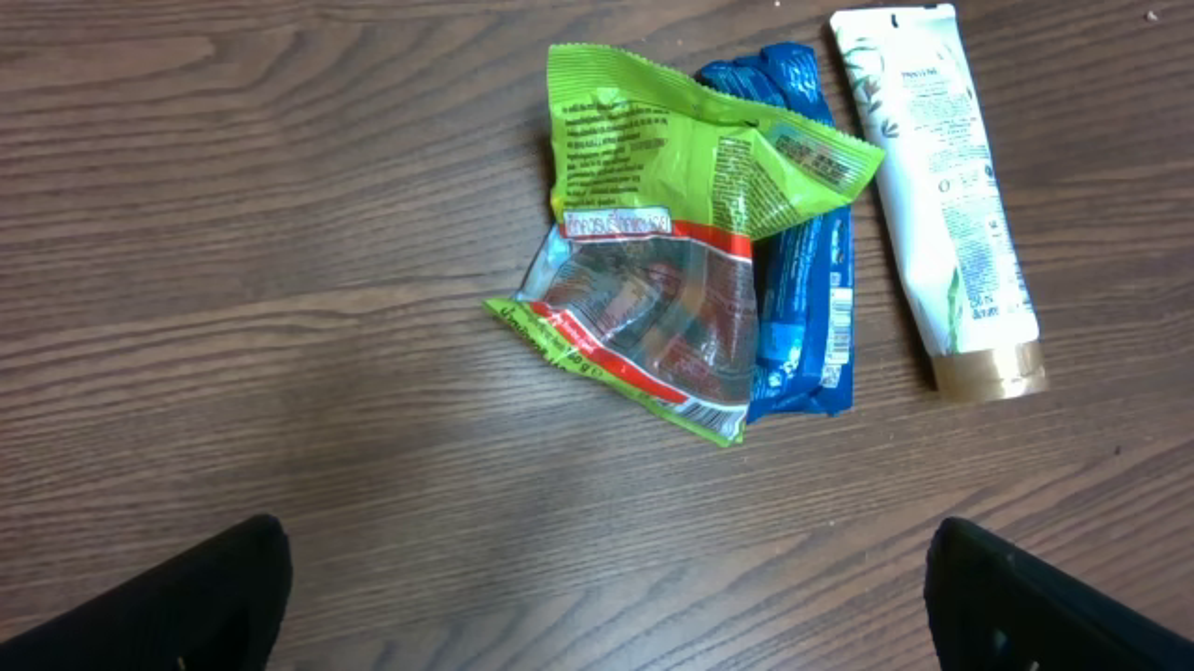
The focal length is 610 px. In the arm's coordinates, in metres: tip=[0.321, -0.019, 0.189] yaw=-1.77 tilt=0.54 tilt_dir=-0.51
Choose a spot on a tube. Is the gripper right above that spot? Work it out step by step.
Tube: at (898, 40)
Going straight down, the gripper lands at: (524, 429)
Offset right in the image ≈ 0.190 m
Offset up in the image ≈ 0.204 m
Image right, in the arm's axes = (cos(yaw), sin(yaw)) = (cos(-1.77), sin(-1.77)) = (-0.198, -0.980)
Image up, in the arm's axes = (-sin(yaw), cos(yaw)) = (0.980, -0.198)
Move = offset right · image right + offset up · image up = 0.190 · (-0.198, -0.980) + 0.204 · (0.980, -0.198) = (0.162, -0.227) m
Goal = tip + move = (0.321, -0.019) + (0.162, -0.227) = (0.483, -0.246) m
Length of the move = √(0.162² + (-0.227)²) = 0.279 m
Lined up (within 0.02 m)? 0.279 ≥ 0.02, so no
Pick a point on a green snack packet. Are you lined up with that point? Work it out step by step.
Green snack packet: at (694, 168)
Going straight down, the gripper lands at: (524, 429)
Offset right in the image ≈ 0.063 m
Offset up in the image ≈ 0.111 m
Image right, in the arm's axes = (cos(yaw), sin(yaw)) = (cos(-1.77), sin(-1.77)) = (-0.198, -0.980)
Image up, in the arm's axes = (-sin(yaw), cos(yaw)) = (0.980, -0.198)
Move = offset right · image right + offset up · image up = 0.063 · (-0.198, -0.980) + 0.111 · (0.980, -0.198) = (0.096, -0.084) m
Goal = tip + move = (0.321, -0.019) + (0.096, -0.084) = (0.417, -0.103) m
Length of the move = √(0.096² + (-0.084)²) = 0.128 m
Lined up (within 0.02 m)? 0.128 ≥ 0.02, so no
